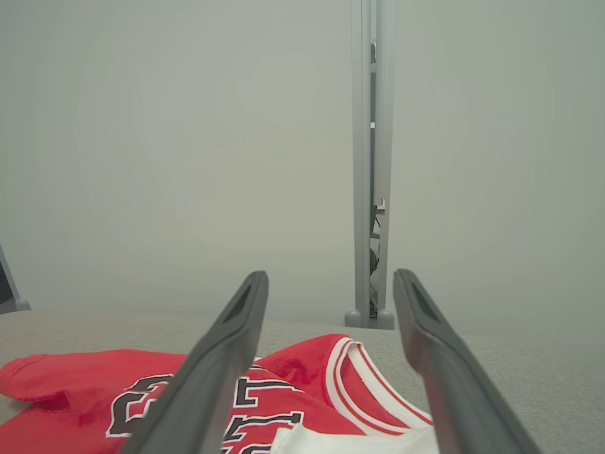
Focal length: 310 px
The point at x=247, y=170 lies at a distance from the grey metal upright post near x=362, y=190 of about 24 centimeters.
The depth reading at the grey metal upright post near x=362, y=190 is 63 centimeters.
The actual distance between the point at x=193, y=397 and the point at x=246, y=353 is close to 2 centimeters.
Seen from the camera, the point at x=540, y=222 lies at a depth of 56 centimeters.
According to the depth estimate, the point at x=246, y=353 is 8 centimeters from the camera.
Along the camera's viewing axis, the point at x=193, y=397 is 7 centimeters out.
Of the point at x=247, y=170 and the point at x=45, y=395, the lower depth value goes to the point at x=45, y=395.
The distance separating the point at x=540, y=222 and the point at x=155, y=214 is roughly 81 centimeters.
